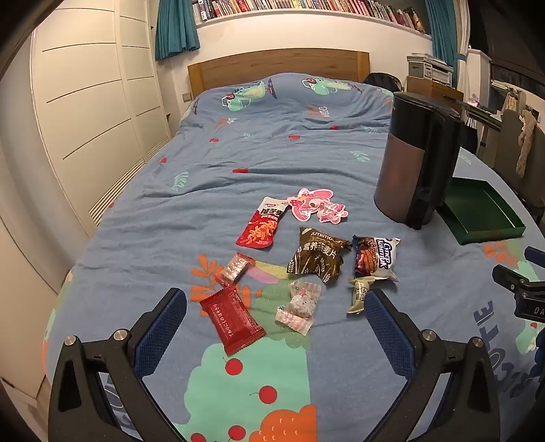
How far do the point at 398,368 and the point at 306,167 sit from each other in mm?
489

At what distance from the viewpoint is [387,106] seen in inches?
38.73

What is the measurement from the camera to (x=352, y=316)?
237mm

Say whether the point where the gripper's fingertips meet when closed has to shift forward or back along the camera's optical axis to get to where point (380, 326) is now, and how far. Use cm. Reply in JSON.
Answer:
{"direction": "back", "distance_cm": 4.8}

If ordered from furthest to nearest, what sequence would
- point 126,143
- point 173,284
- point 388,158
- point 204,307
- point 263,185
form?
point 126,143 → point 263,185 → point 388,158 → point 173,284 → point 204,307

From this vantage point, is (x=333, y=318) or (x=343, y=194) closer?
(x=333, y=318)

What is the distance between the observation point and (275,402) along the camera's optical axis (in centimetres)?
16.8

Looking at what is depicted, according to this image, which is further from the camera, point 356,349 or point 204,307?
point 204,307

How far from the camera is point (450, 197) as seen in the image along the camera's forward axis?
388 mm

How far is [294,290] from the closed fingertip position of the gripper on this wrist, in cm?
15.0

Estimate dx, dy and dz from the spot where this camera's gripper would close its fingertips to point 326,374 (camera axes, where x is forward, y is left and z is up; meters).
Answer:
(0.056, -0.059, -0.127)

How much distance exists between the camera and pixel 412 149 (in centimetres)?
27.0

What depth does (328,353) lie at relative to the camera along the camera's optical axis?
0.678 ft

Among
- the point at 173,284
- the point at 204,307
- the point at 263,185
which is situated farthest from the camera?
the point at 263,185

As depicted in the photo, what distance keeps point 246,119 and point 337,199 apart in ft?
2.97

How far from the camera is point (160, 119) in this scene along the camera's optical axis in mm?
1395

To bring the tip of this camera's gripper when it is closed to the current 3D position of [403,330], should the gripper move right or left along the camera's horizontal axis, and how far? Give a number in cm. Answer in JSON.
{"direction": "right", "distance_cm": 5.2}

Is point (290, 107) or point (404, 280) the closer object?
point (404, 280)

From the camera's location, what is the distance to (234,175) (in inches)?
20.10

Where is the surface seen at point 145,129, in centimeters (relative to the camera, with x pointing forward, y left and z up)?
(118.1, 93.2, 73.0)

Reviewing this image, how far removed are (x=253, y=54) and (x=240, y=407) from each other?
1987mm

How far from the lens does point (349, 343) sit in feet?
0.69

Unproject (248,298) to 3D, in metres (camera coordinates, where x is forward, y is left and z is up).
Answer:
(0.278, 0.034, -0.096)

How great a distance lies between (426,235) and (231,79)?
179.9 centimetres

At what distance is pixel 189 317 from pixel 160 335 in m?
0.21

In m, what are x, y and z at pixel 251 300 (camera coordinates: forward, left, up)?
(0.276, 0.030, -0.097)

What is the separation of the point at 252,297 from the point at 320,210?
0.654 ft
